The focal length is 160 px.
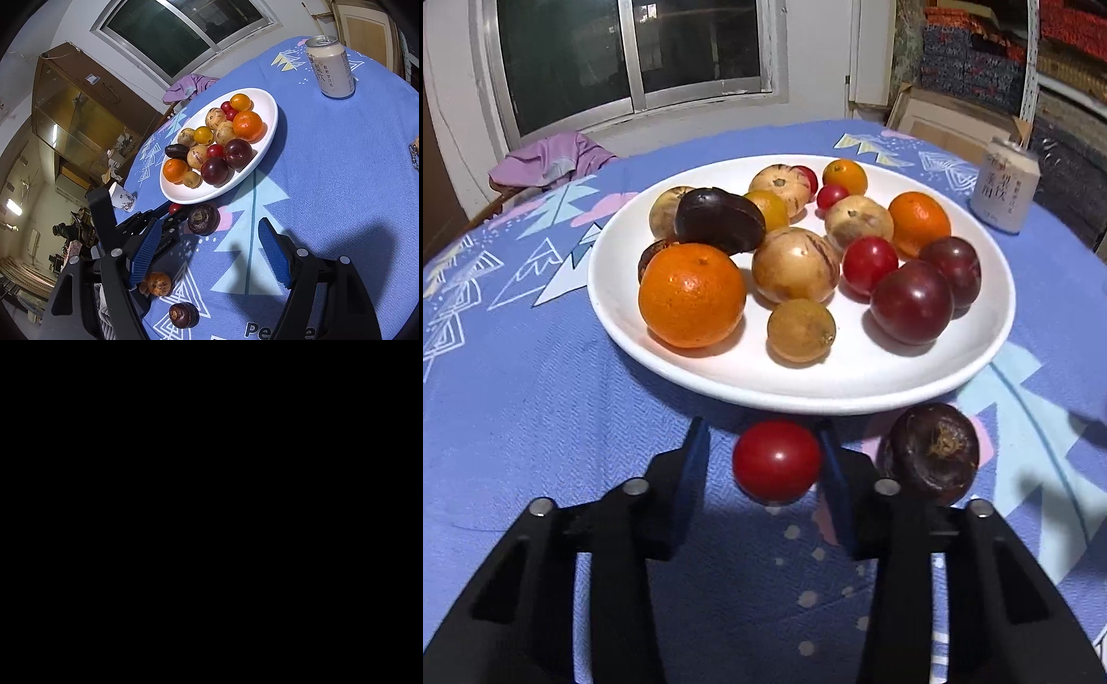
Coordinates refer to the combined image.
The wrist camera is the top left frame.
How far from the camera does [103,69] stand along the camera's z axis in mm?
986

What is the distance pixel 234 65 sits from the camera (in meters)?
1.07

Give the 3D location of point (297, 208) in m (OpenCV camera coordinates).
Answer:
(0.092, 0.032, 0.151)

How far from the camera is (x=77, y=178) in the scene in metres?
3.23

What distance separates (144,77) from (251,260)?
5.105 feet

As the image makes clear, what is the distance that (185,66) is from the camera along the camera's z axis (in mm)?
1222

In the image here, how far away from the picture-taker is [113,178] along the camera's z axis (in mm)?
1415

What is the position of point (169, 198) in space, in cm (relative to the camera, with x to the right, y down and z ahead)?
(-6.6, 3.3, 25.2)

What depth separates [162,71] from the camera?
1.24 m

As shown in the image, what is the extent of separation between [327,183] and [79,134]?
190.2cm

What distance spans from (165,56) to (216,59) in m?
0.51

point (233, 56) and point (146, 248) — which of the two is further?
point (233, 56)

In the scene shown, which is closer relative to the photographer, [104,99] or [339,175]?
[339,175]

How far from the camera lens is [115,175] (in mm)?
1392

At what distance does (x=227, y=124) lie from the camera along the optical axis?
9.62 inches

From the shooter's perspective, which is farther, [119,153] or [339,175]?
[119,153]

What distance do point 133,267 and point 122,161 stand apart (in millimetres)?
1481
